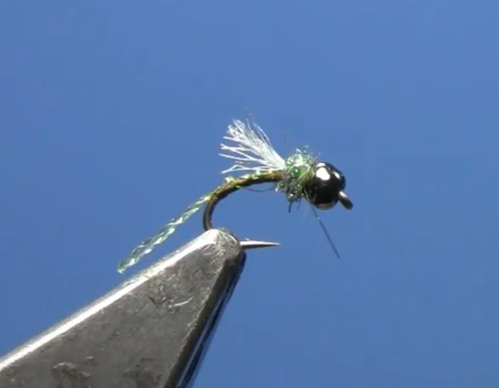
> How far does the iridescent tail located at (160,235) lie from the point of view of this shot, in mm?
55 millimetres.
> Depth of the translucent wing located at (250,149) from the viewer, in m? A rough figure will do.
0.06 metres.
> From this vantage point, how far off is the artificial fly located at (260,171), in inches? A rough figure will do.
2 inches.
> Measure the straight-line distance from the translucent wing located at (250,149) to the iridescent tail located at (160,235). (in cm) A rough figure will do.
1 centimetre.
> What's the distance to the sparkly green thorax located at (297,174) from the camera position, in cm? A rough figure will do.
6 centimetres.
